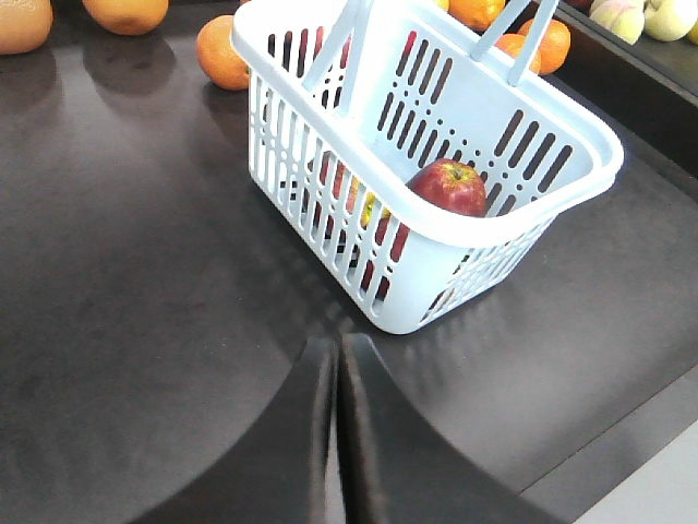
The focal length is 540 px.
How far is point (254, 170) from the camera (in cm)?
49.9
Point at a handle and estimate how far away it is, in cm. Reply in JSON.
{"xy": [481, 46], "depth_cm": 45.7}
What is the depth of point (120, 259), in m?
0.45
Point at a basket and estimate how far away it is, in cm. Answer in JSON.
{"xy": [369, 90], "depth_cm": 56.6}
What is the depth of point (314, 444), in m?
0.07
